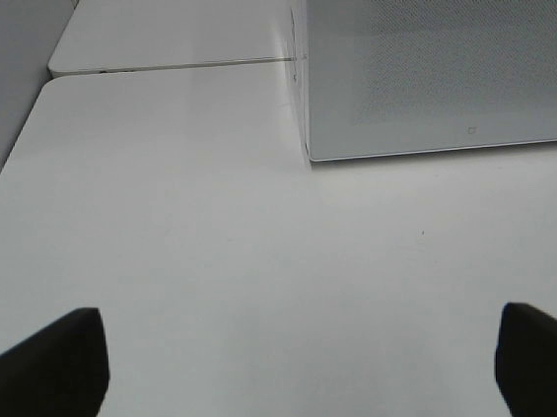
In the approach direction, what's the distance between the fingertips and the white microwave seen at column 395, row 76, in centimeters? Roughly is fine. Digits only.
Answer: 37
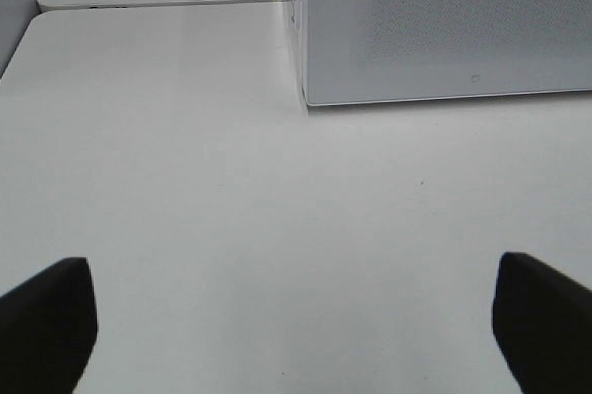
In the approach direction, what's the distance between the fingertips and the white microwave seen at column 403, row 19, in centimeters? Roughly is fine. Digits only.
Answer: 36
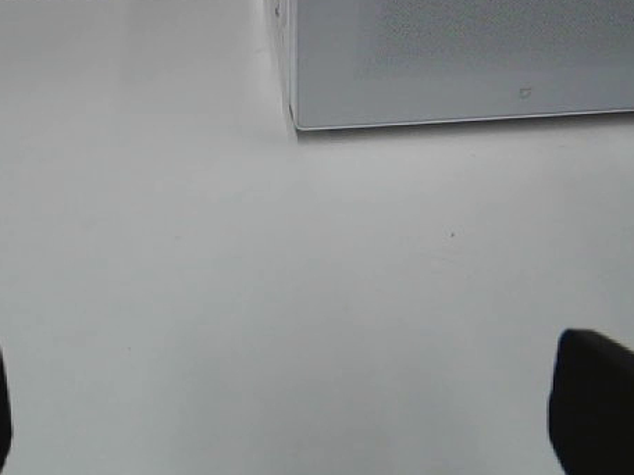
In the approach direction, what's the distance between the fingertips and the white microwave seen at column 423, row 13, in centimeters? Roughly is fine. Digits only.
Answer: 36
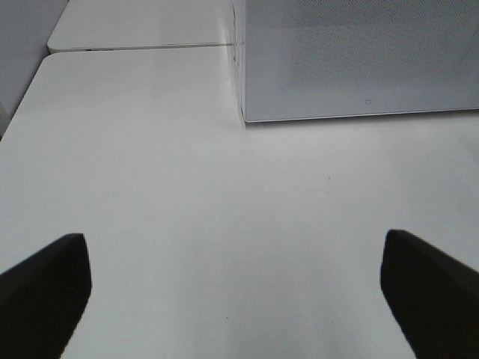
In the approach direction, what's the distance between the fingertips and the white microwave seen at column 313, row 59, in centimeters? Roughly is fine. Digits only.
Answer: 36
